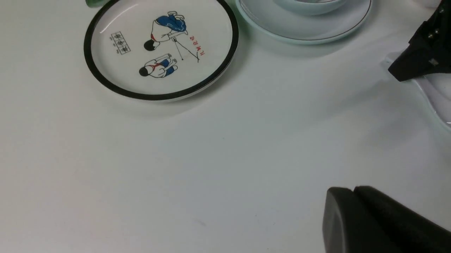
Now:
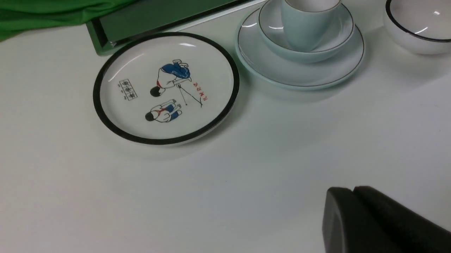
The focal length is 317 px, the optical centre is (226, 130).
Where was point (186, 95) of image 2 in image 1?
[182, 49]
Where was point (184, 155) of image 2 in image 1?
[180, 112]
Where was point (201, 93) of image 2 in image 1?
[198, 47]
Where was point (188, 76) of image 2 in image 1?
[184, 29]
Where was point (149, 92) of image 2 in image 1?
[142, 46]
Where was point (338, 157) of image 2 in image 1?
[339, 114]
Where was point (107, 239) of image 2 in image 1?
[103, 194]
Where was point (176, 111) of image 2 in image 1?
[171, 66]
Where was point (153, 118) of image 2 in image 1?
[147, 73]
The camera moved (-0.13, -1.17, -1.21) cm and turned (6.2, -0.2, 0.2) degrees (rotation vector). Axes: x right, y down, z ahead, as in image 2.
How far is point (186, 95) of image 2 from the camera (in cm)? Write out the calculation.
In image 1: (182, 49)
Lens distortion: small
With the camera's turn undone = (182, 49) rotated by (-6.2, 0.2, -0.2) degrees = (184, 85)
Shift in y = 85 - 95 = -10 px
Pixels from centre = 85 - 130 = -45 px
Depth = (focal length · move down - pixels from centre · move ahead) / shift = (317 · (-1.17) - (-45) · (-1.21)) / (-10) = (-370.89 - 54.45) / (-10) = -425.34 / (-10) = 42.5 cm
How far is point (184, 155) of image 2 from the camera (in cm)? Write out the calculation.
In image 1: (180, 112)
Lens distortion: small
With the camera's turn undone = (180, 112) rotated by (-6.2, 0.2, -0.2) degrees = (181, 146)
Shift in y = 146 - 155 = -9 px, too small to triangulate
Depth by eye ≈ 38.4 cm
